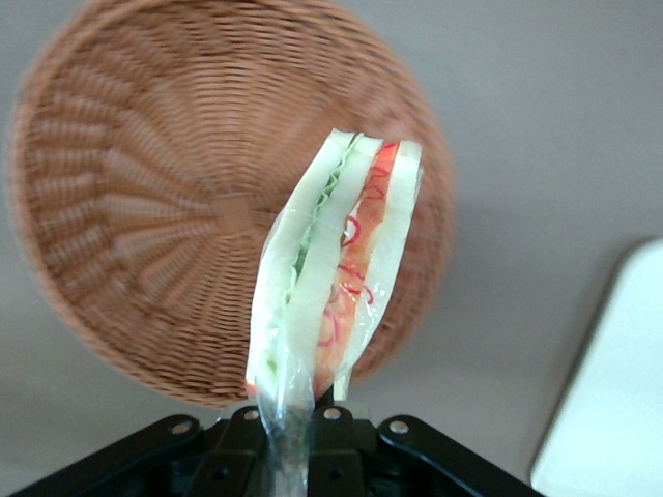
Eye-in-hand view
Which object has the greater depth, the sandwich located at (337, 281) or the basket located at (156, 207)?
the basket
Depth to the surface at (418, 407), please. (Unit: millimetres)
361 millimetres
What depth does the camera see the surface at (607, 251) at, in millimetres?
310 millimetres
I'd like to know which is nearer the camera: the surface at (374, 335) or the surface at (212, 483).
the surface at (212, 483)
